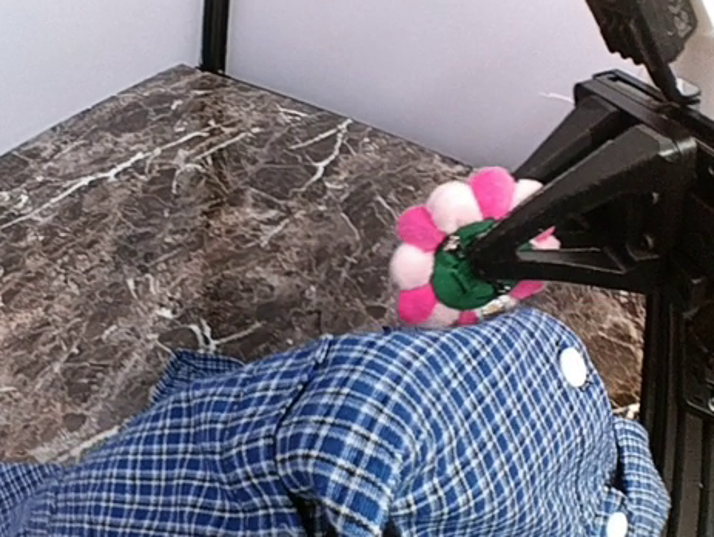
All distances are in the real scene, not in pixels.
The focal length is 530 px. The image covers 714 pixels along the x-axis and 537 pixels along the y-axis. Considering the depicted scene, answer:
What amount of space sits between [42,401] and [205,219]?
23.1 cm

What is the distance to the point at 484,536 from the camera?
12.0 cm

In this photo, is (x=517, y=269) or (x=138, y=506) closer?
(x=138, y=506)

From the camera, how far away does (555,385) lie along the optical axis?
0.147 m

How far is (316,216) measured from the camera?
513 mm

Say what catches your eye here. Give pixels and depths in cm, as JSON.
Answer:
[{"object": "brooch", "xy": [429, 258], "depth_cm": 19.3}]

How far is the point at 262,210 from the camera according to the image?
50.7cm

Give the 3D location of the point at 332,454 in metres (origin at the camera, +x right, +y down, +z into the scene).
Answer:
(-0.005, 0.037, 0.102)

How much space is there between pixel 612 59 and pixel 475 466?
0.581 meters

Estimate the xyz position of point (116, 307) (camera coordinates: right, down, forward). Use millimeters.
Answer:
(-189, 31, 387)

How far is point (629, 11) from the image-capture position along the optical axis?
0.471 ft

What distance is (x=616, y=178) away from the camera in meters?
0.164

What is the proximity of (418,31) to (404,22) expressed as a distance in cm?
2.2

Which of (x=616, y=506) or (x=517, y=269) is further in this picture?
(x=517, y=269)

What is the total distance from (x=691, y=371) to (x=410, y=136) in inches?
18.85

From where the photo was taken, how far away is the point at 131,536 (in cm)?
13.3

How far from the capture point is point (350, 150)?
616mm

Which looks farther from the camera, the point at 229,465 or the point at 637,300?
the point at 637,300
